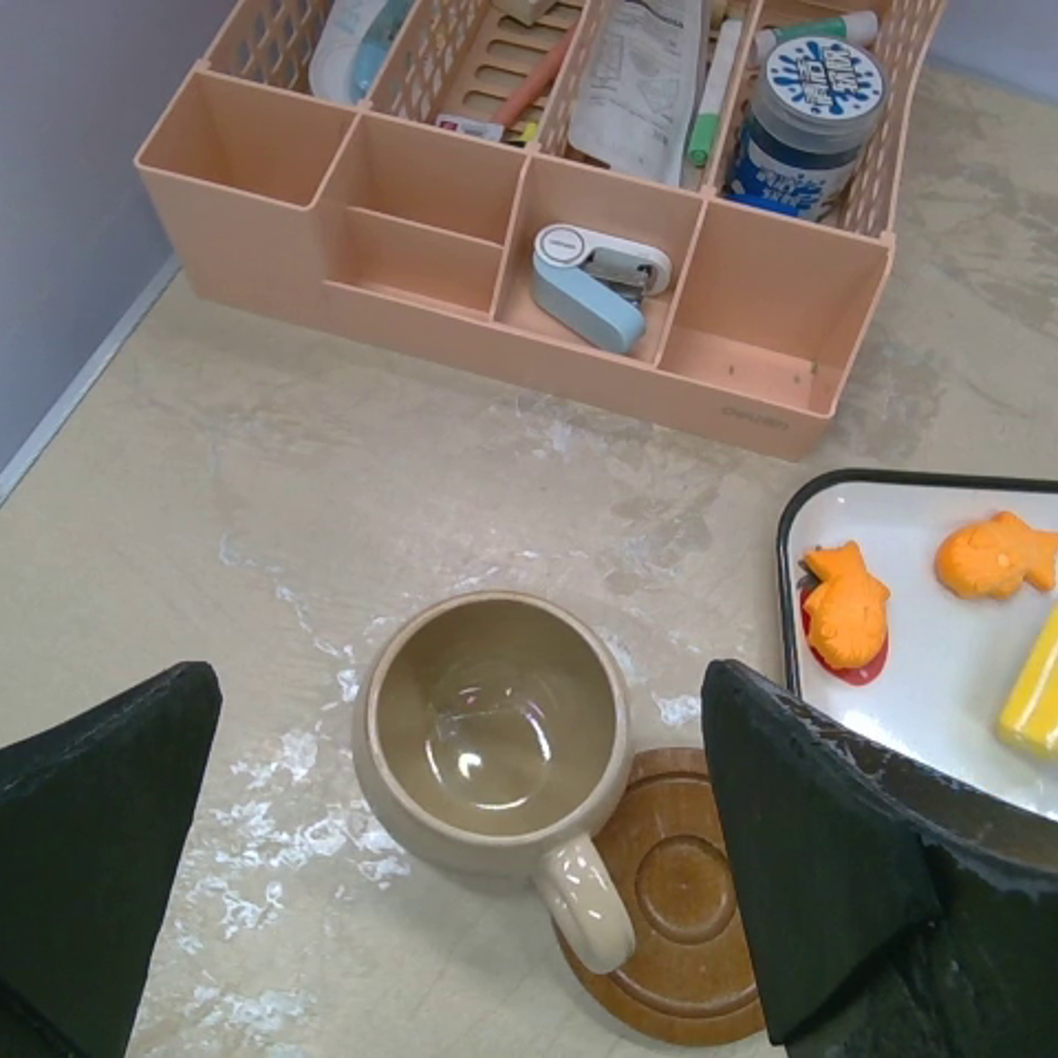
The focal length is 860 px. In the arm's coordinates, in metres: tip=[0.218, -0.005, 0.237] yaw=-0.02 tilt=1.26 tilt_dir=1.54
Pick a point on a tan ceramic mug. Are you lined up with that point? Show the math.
Tan ceramic mug: at (490, 748)
Going straight down, the gripper lands at: (464, 822)
Offset right in the picture ≈ 0.010 m
Offset up in the picture ≈ 0.029 m
Picture right, in the arm's axes = (cos(yaw), sin(yaw)) = (cos(-0.02), sin(-0.02)) = (1.000, -0.020)
Picture up, in the arm's axes = (-sin(yaw), cos(yaw)) = (0.020, 1.000)
Move = offset right × picture right + offset up × picture up = 0.010 × (1.000, -0.020) + 0.029 × (0.020, 1.000) = (0.011, 0.029) m
Target = tip + move = (0.218, -0.005) + (0.011, 0.029) = (0.229, 0.024) m
Distance to move = √(0.011² + 0.029²) = 0.031 m
Lined up (within 0.02 m)? 0.031 ≥ 0.02, so no
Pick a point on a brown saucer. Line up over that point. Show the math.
Brown saucer: at (686, 990)
Going straight down, the gripper lands at: (464, 822)
Offset right in the picture ≈ 0.085 m
Offset up in the picture ≈ -0.060 m
Picture right, in the arm's axes = (cos(yaw), sin(yaw)) = (cos(-0.02), sin(-0.02)) = (1.000, -0.020)
Picture up, in the arm's axes = (-sin(yaw), cos(yaw)) = (0.020, 1.000)
Move = offset right × picture right + offset up × picture up = 0.085 × (1.000, -0.020) + (-0.060) × (0.020, 1.000) = (0.084, -0.062) m
Target = tip + move = (0.218, -0.005) + (0.084, -0.062) = (0.302, -0.067) m
Distance to move = √(0.084² + (-0.062)²) = 0.104 m
Lined up before moving (within 0.02 m)? 0.104 ≥ 0.02, so no
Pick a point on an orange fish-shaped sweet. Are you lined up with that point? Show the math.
Orange fish-shaped sweet: at (1001, 552)
Going straight down, the gripper lands at: (464, 822)
Offset right in the picture ≈ 0.242 m
Offset up in the picture ≈ 0.115 m
Picture right, in the arm's axes = (cos(yaw), sin(yaw)) = (cos(-0.02), sin(-0.02)) = (1.000, -0.020)
Picture up, in the arm's axes = (-sin(yaw), cos(yaw)) = (0.020, 1.000)
Move = offset right × picture right + offset up × picture up = 0.242 × (1.000, -0.020) + 0.115 × (0.020, 1.000) = (0.244, 0.110) m
Target = tip + move = (0.218, -0.005) + (0.244, 0.110) = (0.462, 0.105) m
Distance to move = √(0.244² + 0.110²) = 0.268 m
Lined up (within 0.02 m)? 0.268 ≥ 0.02, so no
